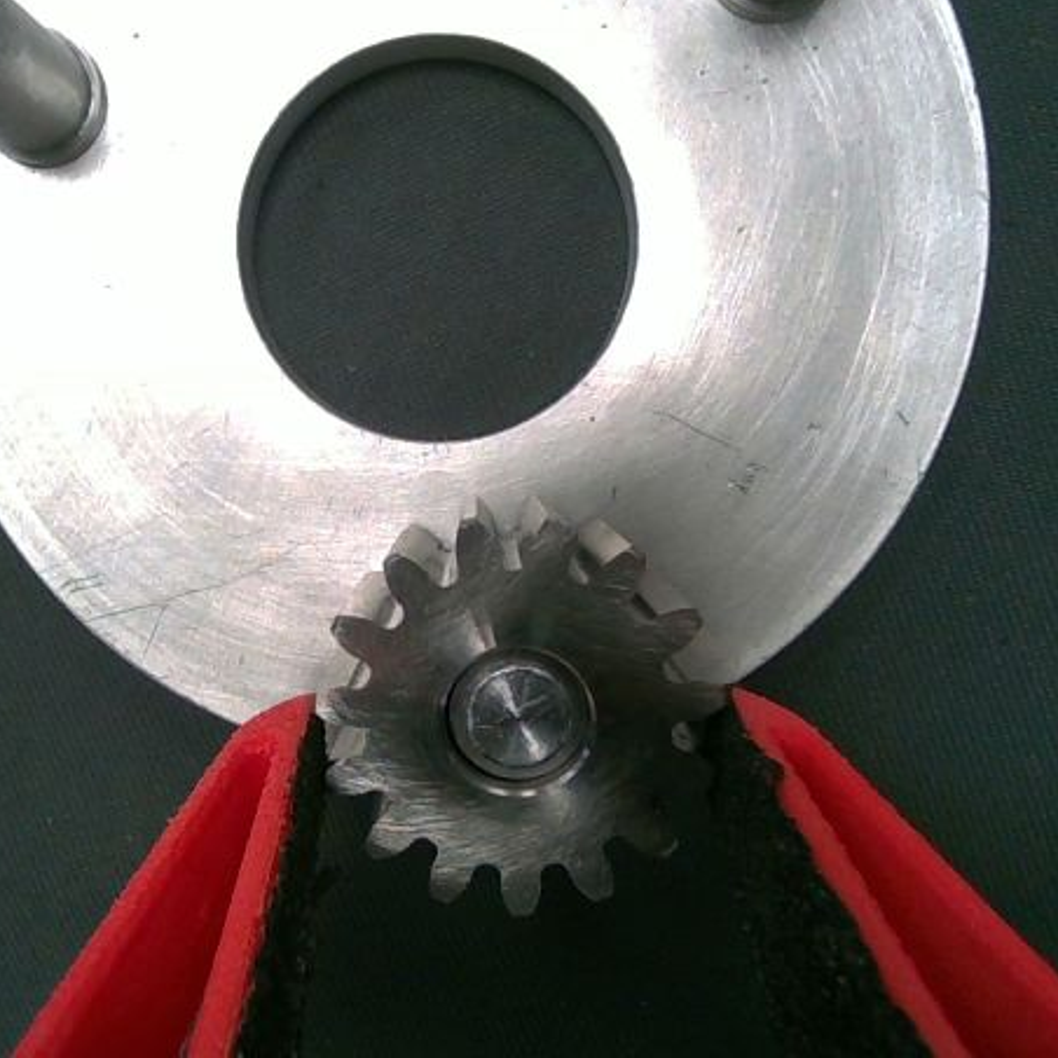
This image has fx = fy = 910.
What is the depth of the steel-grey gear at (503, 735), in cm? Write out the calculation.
Physical span ≈ 4.0 cm
Edge pixels: (450, 897), (572, 531)
Span in the image = √((572 - 450)² + (897 - 531)²) = 386 px
Distance from the camera = focal length · physical span / span in the image = 910 · 4.0 / 386 = 9.4 cm
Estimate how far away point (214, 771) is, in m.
0.083
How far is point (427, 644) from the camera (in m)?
0.086
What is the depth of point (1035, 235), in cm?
11.5
